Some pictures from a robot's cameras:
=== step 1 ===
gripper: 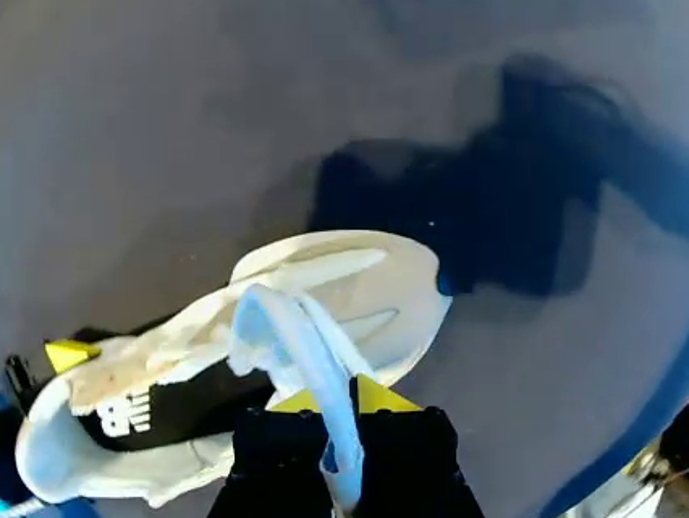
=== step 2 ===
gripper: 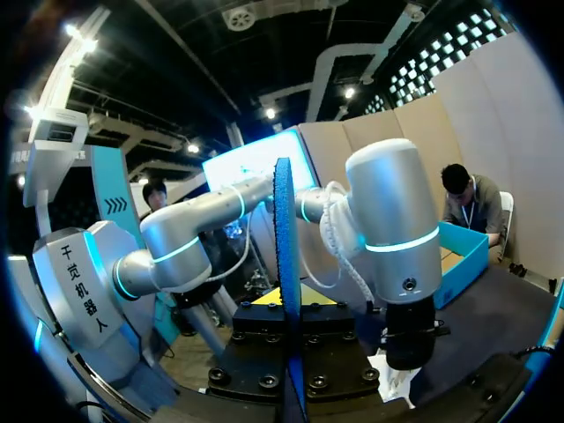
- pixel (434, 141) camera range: 169.0 cm
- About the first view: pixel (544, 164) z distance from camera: 21.0 cm
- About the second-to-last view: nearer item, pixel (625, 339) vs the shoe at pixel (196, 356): the shoe at pixel (196, 356)
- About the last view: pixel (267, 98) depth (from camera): 412.3 cm
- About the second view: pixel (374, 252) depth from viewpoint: 19.8 cm
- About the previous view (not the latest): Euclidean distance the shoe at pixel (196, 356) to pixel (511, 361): 21.8 cm
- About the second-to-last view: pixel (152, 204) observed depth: 20.3 cm
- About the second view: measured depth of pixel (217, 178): 175.0 cm
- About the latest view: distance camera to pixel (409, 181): 15.9 cm
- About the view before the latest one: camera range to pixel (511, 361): 22.8 cm
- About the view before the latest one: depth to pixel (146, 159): 19.9 cm
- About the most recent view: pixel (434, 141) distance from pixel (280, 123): 447.0 cm
